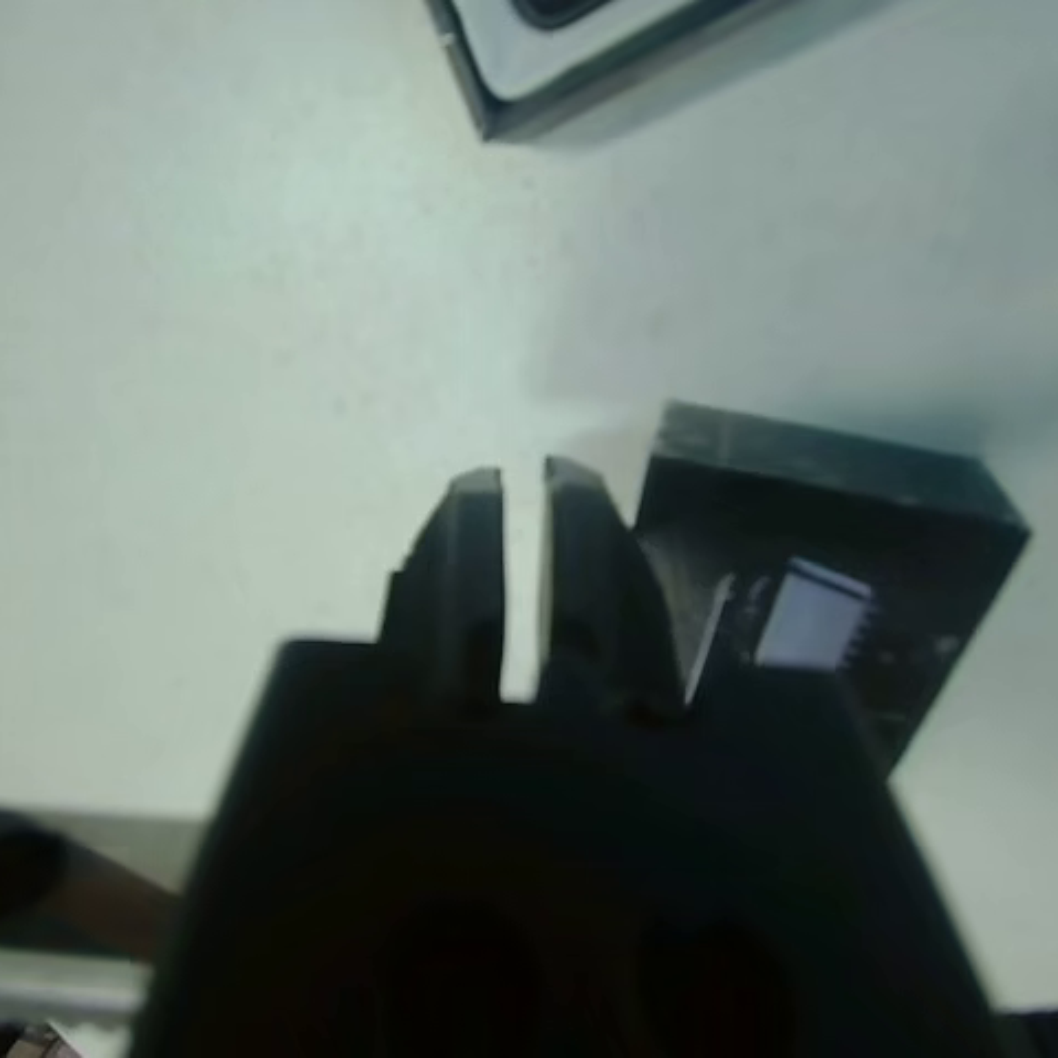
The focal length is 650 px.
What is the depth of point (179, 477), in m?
0.169
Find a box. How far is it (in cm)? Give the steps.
Position in the image: (805, 549)
Opposite edges: (638, 520), (977, 624)
Size in pixels = √((977 − 638)² + (624 − 520)²) = 355 px
Actual size ≈ 5.2 cm
Distance from the camera = focal length × actual size / size in pixels = 650 × 5.2 / 355 = 9.5 cm
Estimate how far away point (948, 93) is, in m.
0.090
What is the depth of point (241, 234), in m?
0.132
